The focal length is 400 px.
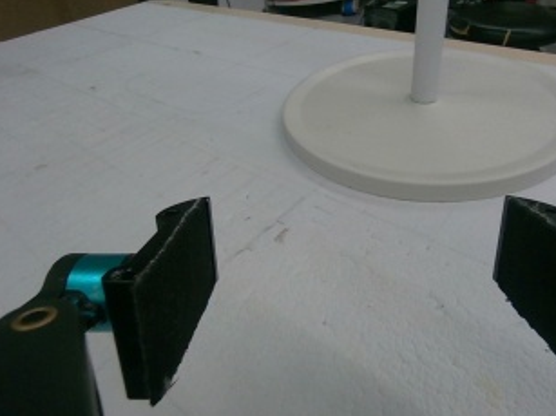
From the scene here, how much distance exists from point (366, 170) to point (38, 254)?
0.18 metres

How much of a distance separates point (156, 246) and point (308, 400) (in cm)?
9.3

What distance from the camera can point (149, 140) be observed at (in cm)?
30.8

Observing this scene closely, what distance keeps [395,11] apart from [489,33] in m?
0.57

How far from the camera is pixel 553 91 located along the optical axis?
261mm

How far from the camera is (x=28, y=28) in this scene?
64.52 inches

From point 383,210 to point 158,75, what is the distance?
1.012 feet

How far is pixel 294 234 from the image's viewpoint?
0.676 ft

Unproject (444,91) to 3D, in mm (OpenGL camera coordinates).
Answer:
(124, 87, -282)

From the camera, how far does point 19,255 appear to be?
22.6 cm

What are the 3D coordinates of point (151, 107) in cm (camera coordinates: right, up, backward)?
(-11.0, 8.8, -35.5)

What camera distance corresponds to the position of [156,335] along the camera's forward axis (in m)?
0.07

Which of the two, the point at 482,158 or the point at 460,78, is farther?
the point at 460,78

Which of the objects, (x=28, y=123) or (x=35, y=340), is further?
(x=28, y=123)

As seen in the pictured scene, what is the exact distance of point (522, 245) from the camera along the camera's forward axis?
88 mm

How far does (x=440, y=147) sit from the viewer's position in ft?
0.74

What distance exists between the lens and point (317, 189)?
23.3 cm

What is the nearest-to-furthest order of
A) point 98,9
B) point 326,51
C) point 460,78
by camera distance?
point 460,78 → point 326,51 → point 98,9

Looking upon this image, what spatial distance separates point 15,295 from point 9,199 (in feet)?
0.32

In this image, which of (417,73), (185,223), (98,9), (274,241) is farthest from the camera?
(98,9)

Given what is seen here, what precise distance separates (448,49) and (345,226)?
0.782ft

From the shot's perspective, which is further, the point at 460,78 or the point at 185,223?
the point at 460,78

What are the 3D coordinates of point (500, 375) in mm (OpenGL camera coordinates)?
(80, -60, -134)
